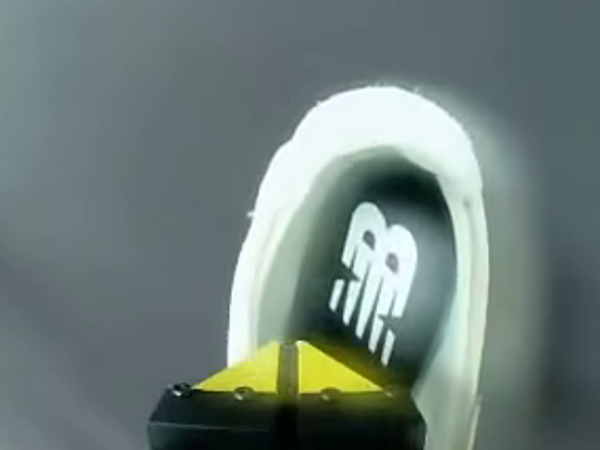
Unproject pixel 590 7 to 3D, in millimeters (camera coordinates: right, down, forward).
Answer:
(163, -116, 186)

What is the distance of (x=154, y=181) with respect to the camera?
0.750 ft

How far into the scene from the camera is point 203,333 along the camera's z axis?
22.6 cm

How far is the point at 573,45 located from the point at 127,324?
11.37 inches

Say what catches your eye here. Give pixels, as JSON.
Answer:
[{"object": "insole", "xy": [373, 272]}]

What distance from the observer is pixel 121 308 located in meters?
0.234

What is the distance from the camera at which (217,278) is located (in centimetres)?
22.4

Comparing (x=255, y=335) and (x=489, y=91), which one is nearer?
(x=255, y=335)

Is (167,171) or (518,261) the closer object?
(518,261)

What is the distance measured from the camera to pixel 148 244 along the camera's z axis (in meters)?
0.230

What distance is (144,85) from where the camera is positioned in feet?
0.749

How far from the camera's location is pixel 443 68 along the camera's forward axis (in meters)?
0.202

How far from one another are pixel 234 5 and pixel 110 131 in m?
0.099

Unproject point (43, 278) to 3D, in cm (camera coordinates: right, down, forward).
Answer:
(-16.0, 3.7, 24.4)

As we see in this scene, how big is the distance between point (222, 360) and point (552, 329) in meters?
0.172

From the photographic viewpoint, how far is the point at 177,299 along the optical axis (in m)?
0.228

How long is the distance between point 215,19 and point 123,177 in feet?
0.331

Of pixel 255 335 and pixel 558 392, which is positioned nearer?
pixel 255 335
